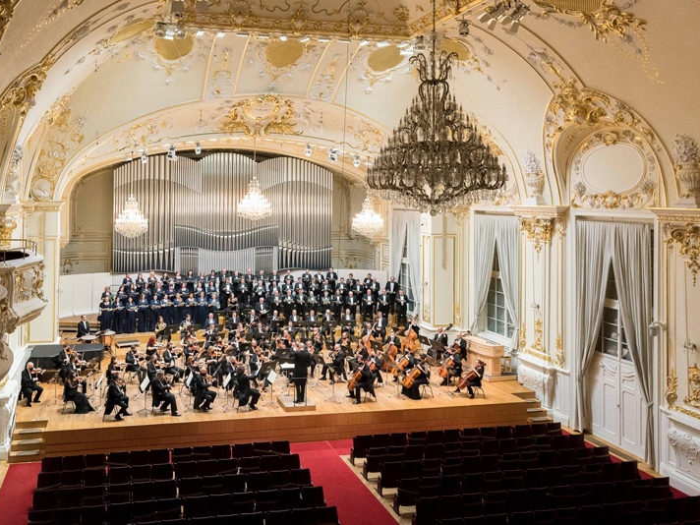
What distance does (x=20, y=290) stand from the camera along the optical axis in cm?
925

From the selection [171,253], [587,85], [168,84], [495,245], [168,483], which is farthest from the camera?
[171,253]

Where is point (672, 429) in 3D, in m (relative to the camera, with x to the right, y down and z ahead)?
(4.96, 2.56, 11.40)

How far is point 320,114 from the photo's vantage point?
52.8 feet

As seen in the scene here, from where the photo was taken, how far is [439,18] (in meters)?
11.0

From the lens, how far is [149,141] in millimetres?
16415

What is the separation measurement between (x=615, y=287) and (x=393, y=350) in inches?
183

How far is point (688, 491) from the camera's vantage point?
433 inches

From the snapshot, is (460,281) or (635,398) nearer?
(635,398)

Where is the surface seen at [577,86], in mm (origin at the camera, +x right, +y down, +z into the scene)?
(3587, -2782, 11676)

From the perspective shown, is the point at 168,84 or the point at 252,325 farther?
the point at 252,325

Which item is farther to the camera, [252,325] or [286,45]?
[252,325]

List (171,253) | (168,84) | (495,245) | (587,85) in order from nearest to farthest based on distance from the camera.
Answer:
(587,85) < (168,84) < (495,245) < (171,253)

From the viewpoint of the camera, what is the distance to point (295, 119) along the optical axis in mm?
16420

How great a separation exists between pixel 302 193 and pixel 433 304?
6.83m

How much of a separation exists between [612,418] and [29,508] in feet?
31.7

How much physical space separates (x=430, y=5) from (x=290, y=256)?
516 inches

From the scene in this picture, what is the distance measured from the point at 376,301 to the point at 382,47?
8.94m

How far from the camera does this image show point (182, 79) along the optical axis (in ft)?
44.6

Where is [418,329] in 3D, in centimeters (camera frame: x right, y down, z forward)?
(159, 156, 1714)

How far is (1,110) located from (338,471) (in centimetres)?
716

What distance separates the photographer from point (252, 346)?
1438 cm

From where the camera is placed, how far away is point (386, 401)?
14052 millimetres
